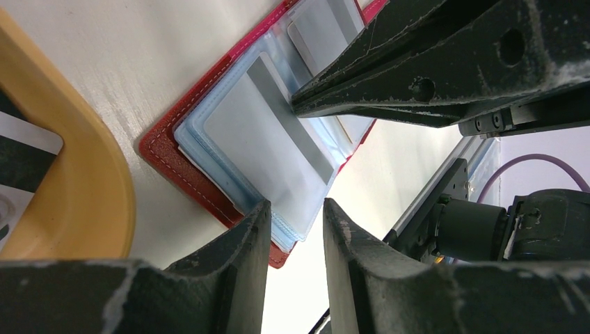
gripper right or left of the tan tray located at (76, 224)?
Right
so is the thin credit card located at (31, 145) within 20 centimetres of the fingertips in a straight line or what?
Yes
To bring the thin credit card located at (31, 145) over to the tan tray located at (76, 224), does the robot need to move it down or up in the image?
Down
